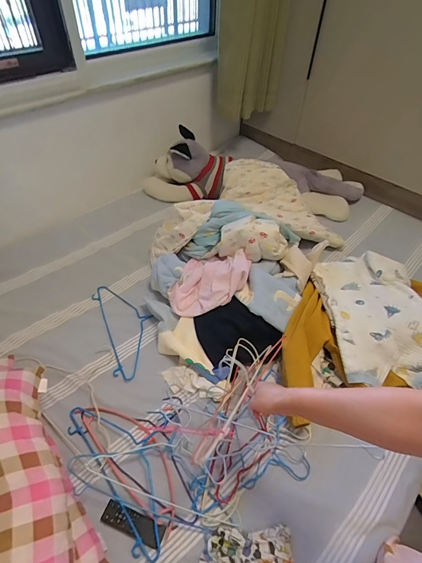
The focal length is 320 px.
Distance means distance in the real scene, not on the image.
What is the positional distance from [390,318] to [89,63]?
50.86 inches

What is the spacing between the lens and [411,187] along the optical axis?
4.312 feet

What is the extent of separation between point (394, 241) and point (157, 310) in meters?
1.033

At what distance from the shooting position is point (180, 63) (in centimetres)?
127.3

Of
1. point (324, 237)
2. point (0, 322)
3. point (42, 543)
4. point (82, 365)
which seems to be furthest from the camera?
point (324, 237)

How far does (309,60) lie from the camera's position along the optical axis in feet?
4.385

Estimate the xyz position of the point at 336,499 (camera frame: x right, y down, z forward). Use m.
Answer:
(0.283, 0.490, 0.722)

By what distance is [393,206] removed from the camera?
1370 millimetres

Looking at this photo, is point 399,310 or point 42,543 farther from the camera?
point 399,310

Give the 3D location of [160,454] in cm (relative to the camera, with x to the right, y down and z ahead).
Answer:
(-12.1, 41.7, 77.4)

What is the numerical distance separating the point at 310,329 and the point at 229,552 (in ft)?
1.801

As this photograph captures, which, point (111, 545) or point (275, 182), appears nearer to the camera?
point (111, 545)

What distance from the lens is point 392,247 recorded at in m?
1.361

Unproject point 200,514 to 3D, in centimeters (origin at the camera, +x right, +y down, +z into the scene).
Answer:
(-2.3, 50.5, 69.5)

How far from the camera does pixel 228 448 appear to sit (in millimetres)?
744

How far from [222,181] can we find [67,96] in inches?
25.12

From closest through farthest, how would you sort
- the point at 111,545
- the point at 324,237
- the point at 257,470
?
the point at 111,545, the point at 257,470, the point at 324,237

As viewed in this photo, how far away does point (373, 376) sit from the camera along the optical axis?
2.802 ft

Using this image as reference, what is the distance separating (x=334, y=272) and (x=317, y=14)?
3.342ft

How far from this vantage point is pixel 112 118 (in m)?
1.235

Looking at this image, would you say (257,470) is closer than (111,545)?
No

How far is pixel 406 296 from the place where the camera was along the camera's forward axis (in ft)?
3.287

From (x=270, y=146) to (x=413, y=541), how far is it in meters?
1.638
